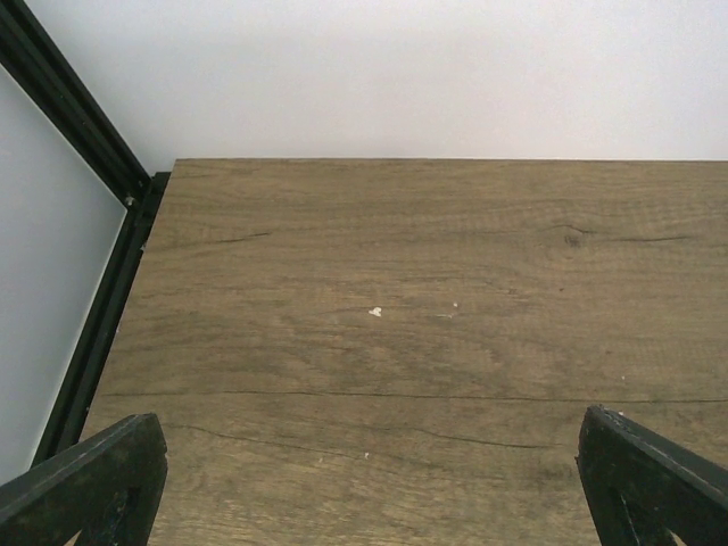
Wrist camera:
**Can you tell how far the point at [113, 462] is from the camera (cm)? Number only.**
7.6

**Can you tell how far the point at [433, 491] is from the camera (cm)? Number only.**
29.2

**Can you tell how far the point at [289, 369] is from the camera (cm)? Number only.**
33.9

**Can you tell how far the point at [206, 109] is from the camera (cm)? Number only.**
39.7

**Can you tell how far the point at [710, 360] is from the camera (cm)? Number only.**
32.3

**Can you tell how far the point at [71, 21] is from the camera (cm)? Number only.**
32.8

